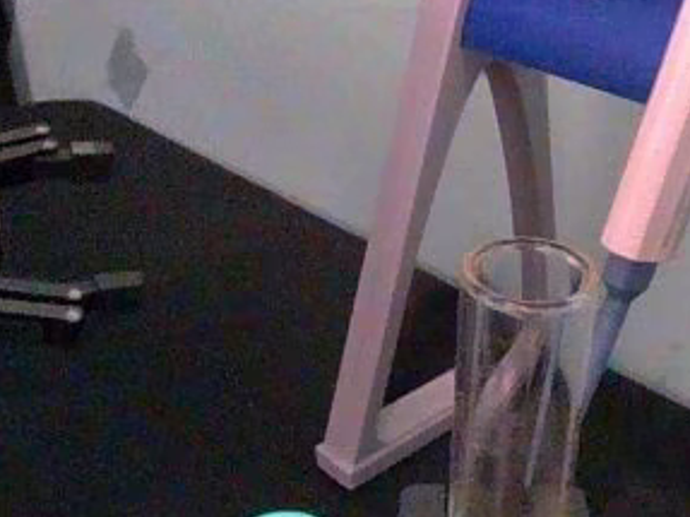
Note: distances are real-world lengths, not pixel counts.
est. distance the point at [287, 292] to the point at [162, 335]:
8.5 centimetres
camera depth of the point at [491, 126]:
55.0 centimetres
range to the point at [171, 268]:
62.2 centimetres
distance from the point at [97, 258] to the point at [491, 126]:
27.0 centimetres
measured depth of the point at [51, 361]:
53.1 centimetres
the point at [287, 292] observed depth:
60.0 centimetres
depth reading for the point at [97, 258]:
63.4 centimetres
